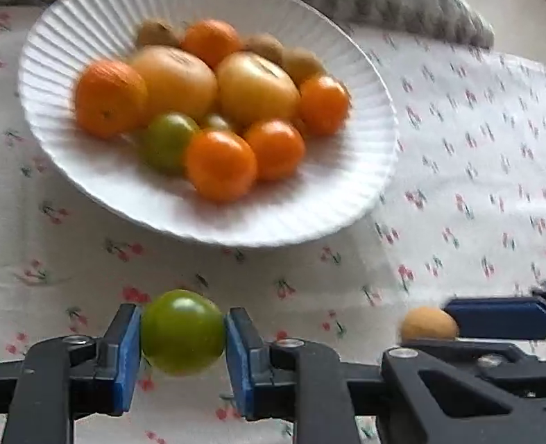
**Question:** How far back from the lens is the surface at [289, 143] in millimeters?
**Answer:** ~261mm

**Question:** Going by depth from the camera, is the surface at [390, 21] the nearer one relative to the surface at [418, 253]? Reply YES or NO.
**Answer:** NO

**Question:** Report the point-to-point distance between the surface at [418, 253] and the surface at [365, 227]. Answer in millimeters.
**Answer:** ~40mm

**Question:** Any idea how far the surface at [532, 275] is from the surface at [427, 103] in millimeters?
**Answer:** ~156mm

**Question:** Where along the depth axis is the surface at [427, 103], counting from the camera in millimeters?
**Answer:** ~396mm

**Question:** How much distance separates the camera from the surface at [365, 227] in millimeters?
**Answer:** ~300mm

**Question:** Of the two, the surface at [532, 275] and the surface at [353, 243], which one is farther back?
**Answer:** the surface at [532, 275]

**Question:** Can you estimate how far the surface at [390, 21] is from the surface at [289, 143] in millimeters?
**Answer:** ~233mm

